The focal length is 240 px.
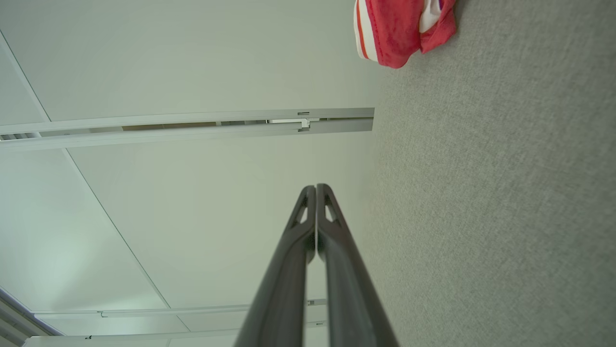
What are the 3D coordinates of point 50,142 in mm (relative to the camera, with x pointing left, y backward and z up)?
(790, -683, 89)

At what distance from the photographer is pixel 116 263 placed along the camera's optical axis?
39.79 inches

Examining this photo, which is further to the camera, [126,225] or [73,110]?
[126,225]

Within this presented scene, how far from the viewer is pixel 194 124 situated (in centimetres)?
71.2

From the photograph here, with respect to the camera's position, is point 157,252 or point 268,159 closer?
point 268,159

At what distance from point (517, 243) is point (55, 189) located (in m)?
1.20

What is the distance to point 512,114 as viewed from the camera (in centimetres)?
13.8

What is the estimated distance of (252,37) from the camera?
60.3 centimetres

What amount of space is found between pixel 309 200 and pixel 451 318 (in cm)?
20.7

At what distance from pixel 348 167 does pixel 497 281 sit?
67.8 centimetres

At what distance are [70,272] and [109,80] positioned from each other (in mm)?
985

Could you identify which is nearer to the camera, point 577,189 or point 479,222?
point 577,189

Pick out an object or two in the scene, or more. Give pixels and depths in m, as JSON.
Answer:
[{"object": "garment", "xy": [402, 29], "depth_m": 0.193}]

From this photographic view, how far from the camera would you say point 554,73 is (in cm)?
11.4

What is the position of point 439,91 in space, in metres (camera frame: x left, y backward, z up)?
(-0.115, -0.208, 0.071)

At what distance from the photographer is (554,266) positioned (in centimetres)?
12.0

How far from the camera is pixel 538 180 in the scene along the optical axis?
0.13m

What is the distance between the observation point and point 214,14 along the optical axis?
57.0 centimetres
